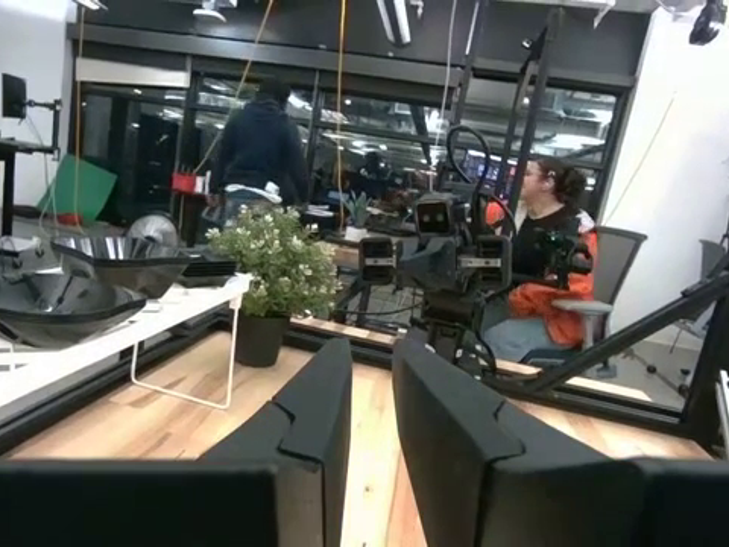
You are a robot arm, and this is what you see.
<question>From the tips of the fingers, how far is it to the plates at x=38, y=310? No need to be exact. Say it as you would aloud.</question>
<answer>Twenty-five centimetres.</answer>
